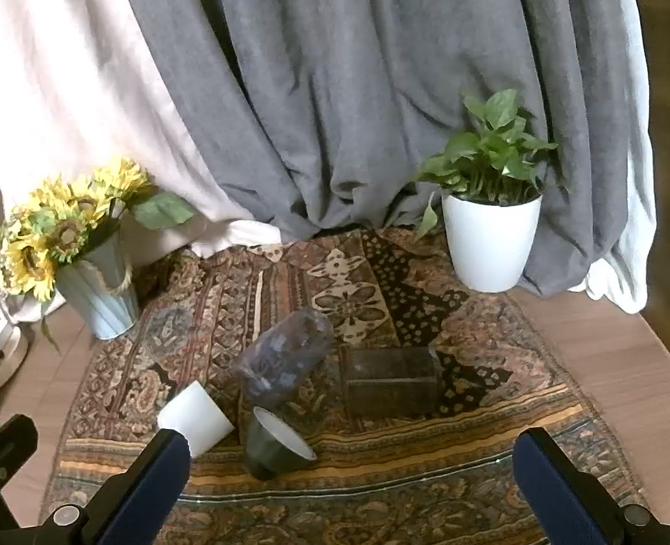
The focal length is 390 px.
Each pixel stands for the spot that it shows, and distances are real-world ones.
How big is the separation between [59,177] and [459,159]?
0.58 m

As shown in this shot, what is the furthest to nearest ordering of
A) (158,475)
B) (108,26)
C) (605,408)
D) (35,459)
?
(108,26)
(35,459)
(605,408)
(158,475)

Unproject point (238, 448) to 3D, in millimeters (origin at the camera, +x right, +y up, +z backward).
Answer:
(-105, -185, -378)

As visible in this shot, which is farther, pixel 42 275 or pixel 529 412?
pixel 42 275

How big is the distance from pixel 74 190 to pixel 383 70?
1.521ft

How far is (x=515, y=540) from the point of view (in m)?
0.25

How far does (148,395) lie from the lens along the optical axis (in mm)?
458

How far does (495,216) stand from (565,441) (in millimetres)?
273

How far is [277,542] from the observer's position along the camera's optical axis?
286 millimetres

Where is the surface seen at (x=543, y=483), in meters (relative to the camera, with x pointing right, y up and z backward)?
(0.052, -0.052, -0.077)

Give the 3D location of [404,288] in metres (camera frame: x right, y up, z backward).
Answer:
(0.102, -0.023, -0.575)

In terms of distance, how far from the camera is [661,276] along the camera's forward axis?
15.77 inches

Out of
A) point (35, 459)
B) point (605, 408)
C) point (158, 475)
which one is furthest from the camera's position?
point (35, 459)

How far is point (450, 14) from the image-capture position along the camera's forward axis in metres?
0.41

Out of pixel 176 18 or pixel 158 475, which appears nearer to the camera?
pixel 158 475

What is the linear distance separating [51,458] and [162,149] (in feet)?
1.59

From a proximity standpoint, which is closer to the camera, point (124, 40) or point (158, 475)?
point (158, 475)

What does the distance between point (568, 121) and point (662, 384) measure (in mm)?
342

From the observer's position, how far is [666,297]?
0.39 meters

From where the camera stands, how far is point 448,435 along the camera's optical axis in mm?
358

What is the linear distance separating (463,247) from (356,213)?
0.613 feet

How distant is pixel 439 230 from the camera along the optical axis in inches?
25.36

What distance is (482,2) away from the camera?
373 millimetres
